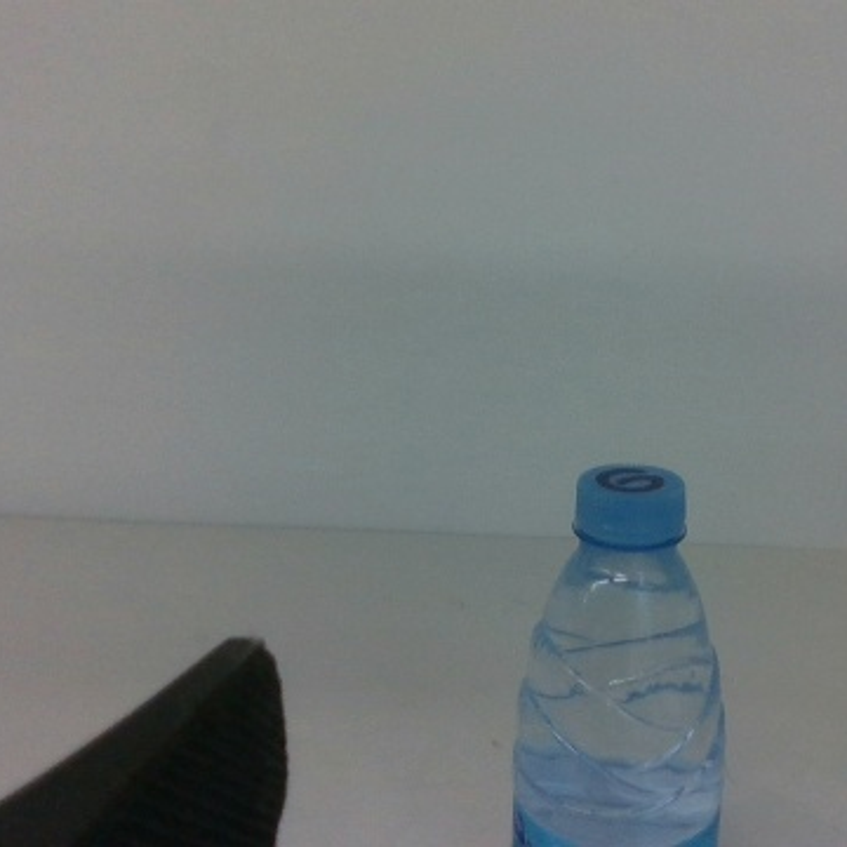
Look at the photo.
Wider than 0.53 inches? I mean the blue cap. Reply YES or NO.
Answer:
YES.
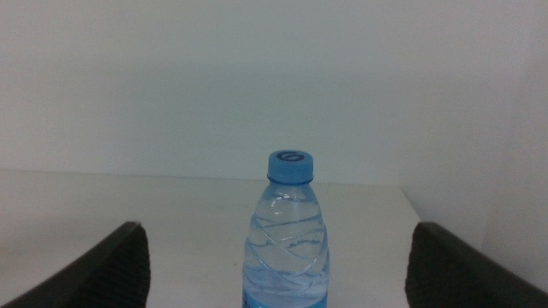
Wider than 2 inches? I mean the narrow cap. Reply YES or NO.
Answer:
NO.
